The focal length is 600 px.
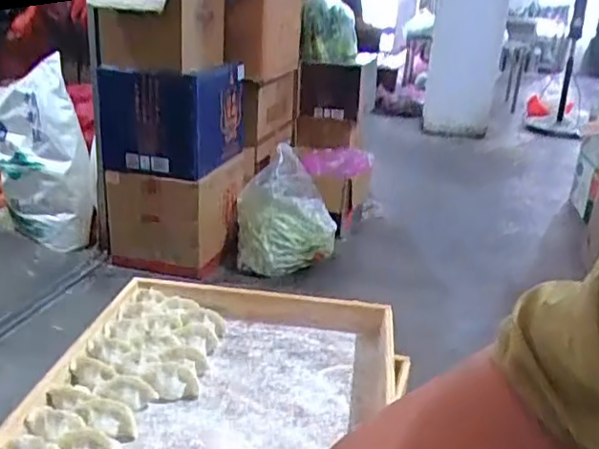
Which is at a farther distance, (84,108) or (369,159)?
(369,159)

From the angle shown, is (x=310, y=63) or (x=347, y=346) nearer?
(x=347, y=346)

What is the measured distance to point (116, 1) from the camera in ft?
4.833

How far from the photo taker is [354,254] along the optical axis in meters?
1.954

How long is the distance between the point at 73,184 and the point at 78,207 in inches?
2.76

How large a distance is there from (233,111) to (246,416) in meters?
1.096

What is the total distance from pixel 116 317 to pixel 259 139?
1.161 metres

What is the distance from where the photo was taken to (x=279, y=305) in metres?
0.765

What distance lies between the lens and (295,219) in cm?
165.7

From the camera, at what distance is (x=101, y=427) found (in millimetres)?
570

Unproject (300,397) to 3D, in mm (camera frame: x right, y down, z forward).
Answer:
(1, 185, 639)

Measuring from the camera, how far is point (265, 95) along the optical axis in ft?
5.237

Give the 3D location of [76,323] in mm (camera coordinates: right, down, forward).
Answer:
(-528, 235, 1424)

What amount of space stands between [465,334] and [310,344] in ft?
3.477

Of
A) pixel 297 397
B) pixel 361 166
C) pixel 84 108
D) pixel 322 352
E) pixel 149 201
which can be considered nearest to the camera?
pixel 297 397

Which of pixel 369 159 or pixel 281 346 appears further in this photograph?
pixel 369 159

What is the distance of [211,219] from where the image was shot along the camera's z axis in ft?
5.452

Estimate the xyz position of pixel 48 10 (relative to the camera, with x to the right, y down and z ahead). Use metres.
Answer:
(-1.035, -0.879, 2.471)

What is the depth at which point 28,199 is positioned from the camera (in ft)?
5.579

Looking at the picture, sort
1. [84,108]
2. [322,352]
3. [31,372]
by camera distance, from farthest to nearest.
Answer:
[84,108]
[31,372]
[322,352]

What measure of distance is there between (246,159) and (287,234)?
0.837 ft

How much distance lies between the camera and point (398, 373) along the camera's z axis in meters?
0.706

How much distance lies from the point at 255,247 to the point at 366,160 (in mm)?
587
